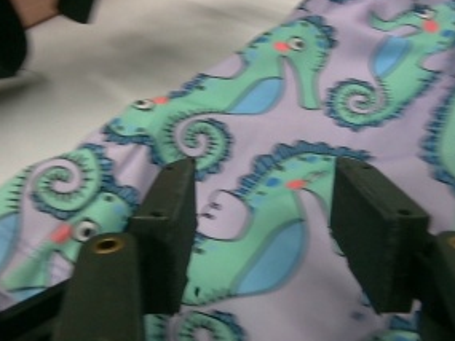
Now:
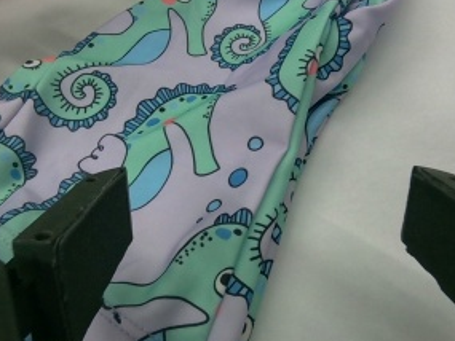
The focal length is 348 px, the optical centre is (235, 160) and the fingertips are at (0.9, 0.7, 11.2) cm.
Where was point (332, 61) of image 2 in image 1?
out of view
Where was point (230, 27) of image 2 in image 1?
[343, 81]
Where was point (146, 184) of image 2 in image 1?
[276, 260]
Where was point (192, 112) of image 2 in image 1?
[321, 177]
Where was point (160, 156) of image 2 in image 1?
[292, 228]
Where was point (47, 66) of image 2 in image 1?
[159, 108]
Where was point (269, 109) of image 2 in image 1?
[428, 190]
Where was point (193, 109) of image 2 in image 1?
[320, 172]
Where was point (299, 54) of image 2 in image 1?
out of view
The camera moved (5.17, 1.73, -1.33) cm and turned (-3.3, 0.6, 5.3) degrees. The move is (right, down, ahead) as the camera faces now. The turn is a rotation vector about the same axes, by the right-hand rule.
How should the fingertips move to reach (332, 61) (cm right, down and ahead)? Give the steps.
In image 1: out of view, so can't triangulate
Depth by eye ≈ 15.5 cm
Right of the camera = (x - centre x) * depth / focal length = (332 - 235) * 15.5 / 348 = 4.3 cm
Down from the camera = (y - centre y) * depth / focal length = (61 - 160) * 15.5 / 348 = -4.4 cm
Offset = (right, down, depth) - fingertips = (4.3, -4.4, 15.5) - (0.9, 0.7, 11.2) = (3.4, -5.1, 4.3) cm
Between the fingers? no
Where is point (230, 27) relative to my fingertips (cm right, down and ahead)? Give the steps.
In image 1: (343, 81)
Lens distortion: small
Without the rotation = (343, 81) rotated by (3.3, -0.6, -5.3) degrees = (332, 50)
Shift in x = 332 - 230 = 102 px
Pixels from centre = 332 - 235 = 97 px
Depth = (focal length * move right - pixels from centre * move ahead) / shift = (348 * 5.17 - 97 * (-1.33)) / 102 = (1799.16 - (-129.01)) / 102 = 1928.17 / 102 = 18.9 cm
Right of the camera = (x - centre x) * depth / focal length = (230 - 235) * 18.9 / 348 = -0.3 cm
Down from the camera = (y - centre y) * depth / focal length = (27 - 160) * 18.9 / 348 = -7.2 cm
Offset = (right, down, depth) - fingertips = (-0.3, -7.2, 18.9) - (0.9, 0.7, 11.2) = (-1.2, -7.9, 7.7) cm
Between the fingers? no
